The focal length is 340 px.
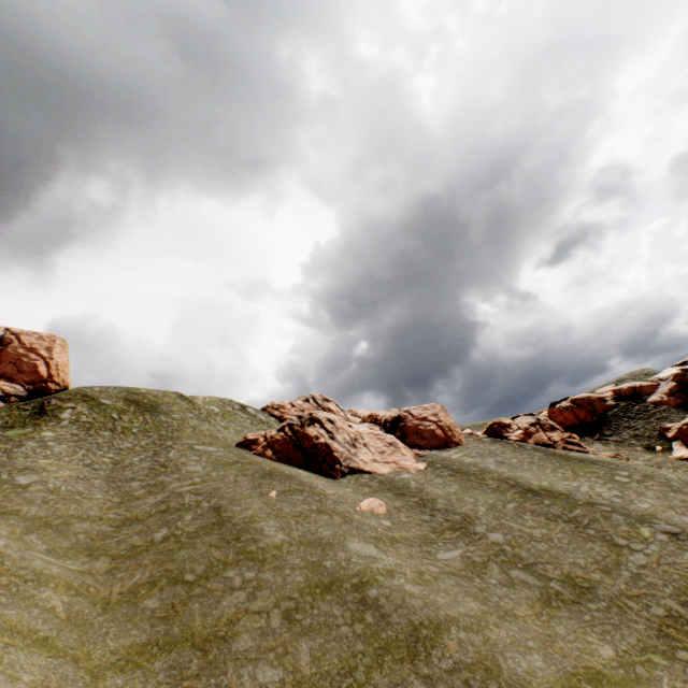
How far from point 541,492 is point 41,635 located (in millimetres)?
28251

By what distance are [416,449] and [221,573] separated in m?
25.3

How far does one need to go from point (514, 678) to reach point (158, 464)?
2699 centimetres

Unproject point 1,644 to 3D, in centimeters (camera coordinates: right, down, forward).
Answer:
(-987, 866, 991)

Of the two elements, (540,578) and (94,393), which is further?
(94,393)

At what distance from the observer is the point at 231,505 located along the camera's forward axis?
2128 cm

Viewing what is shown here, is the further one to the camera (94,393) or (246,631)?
(94,393)

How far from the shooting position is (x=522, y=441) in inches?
1674

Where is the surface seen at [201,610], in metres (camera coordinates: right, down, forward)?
(-5.54, 10.36, 13.39)

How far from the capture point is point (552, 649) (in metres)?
12.6

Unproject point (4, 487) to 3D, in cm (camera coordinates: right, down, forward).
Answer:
(-2021, 855, 2050)

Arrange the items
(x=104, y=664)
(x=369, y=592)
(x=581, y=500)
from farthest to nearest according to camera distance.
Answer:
(x=581, y=500), (x=369, y=592), (x=104, y=664)

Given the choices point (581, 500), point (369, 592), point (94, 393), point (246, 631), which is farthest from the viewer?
point (94, 393)

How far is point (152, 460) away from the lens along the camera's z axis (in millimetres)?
29297

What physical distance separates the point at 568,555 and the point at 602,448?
105 feet

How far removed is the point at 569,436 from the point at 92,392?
5465 centimetres

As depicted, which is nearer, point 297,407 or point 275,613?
point 275,613

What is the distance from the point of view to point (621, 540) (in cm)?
1936

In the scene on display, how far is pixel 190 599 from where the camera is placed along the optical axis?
13914 mm

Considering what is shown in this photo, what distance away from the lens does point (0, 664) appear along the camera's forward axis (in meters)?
9.33

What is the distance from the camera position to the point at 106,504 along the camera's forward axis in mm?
21328

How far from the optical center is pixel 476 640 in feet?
41.4

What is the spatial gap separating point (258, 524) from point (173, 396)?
32267mm
